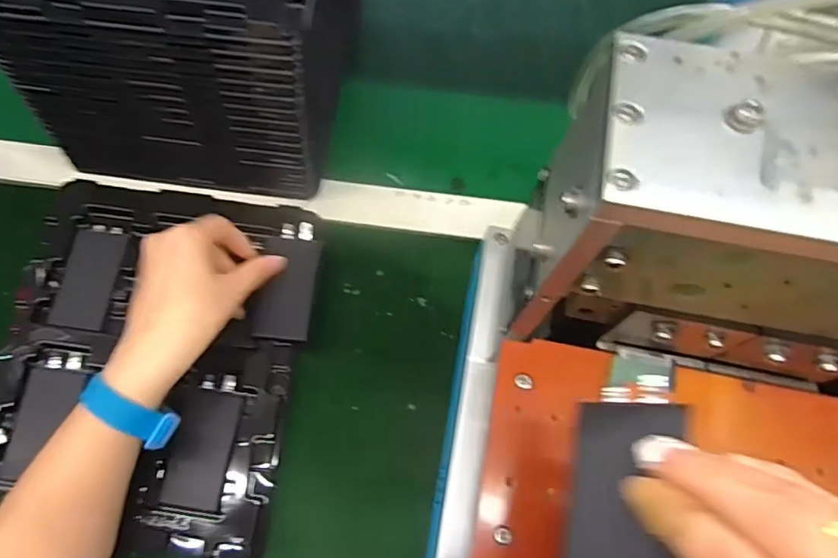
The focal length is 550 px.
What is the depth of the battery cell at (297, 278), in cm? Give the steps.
Opposite edges: (303, 220), (282, 343)
Real size ≈ 9.7 cm
Apparent size = √((303 - 282)² + (343 - 220)²) = 125 px
Depth = focal length × real size / apparent size = 550 × 9.7 / 125 = 42.7 cm
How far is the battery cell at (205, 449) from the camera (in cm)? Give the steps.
Opposite edges: (210, 389), (187, 512)
Real size ≈ 9.1 cm
Apparent size = √((210 - 187)² + (512 - 389)²) = 125 px
Depth = focal length × real size / apparent size = 550 × 9.1 / 125 = 40.0 cm
